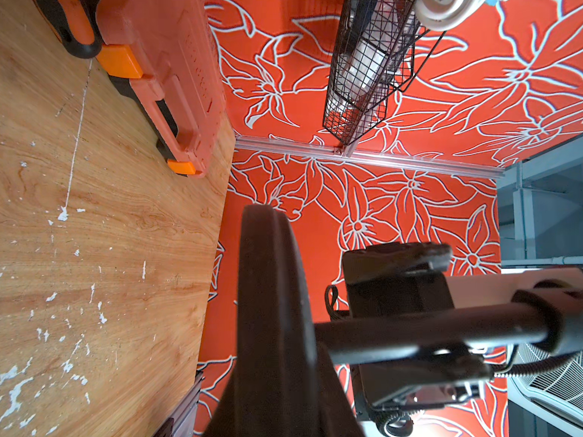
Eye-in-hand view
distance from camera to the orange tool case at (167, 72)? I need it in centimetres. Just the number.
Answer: 30
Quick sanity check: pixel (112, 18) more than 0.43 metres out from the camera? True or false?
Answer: false
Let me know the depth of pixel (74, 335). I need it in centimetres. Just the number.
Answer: 28
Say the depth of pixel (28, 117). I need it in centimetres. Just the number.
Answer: 20
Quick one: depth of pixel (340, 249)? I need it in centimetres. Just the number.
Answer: 87
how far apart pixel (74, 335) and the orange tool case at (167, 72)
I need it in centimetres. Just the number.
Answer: 30
